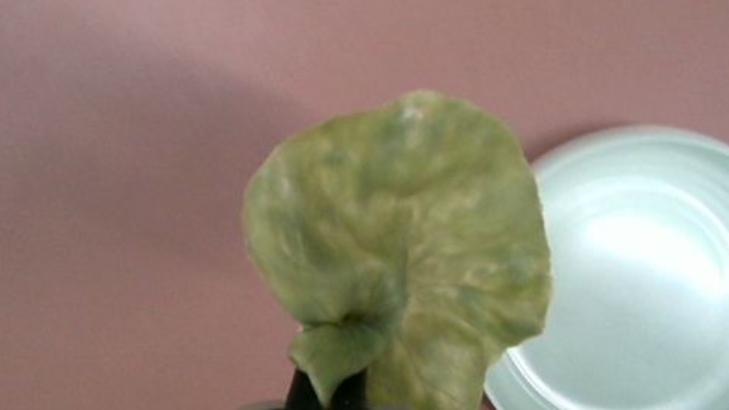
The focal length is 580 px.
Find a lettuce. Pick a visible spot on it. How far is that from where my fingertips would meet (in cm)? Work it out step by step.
Where the fingertips would meet: at (333, 397), depth ≈ 16.4 cm
Lettuce: at (393, 217), depth ≈ 14.4 cm
Forward = object depth − fingertip depth = 14.4 − 16.4 = -2.0 cm
Right of the fingertips ≈ 1.6 cm
Down from the fingertips ≈ -5.2 cm
Straight-line distance = √(forward² + right² + down²) = √((-2.0)² + 1.6² + (-5.2)²) = 5.8 cm
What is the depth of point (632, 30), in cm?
33.8
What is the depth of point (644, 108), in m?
0.340
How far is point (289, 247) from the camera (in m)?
0.143
